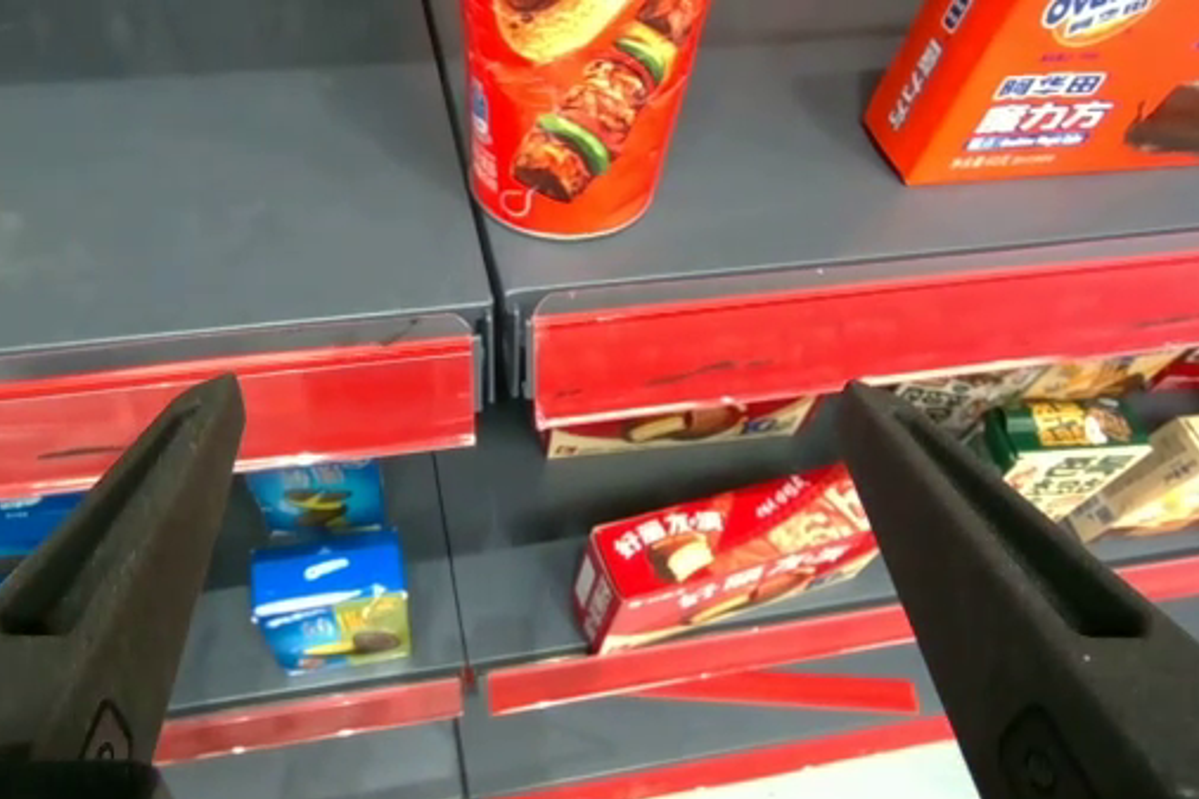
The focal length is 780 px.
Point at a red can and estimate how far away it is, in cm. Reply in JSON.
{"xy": [579, 62], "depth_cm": 20.9}
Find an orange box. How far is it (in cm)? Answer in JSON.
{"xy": [1039, 86], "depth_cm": 25.1}
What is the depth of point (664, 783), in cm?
70.5
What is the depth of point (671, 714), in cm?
69.2
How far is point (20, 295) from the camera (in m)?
0.247
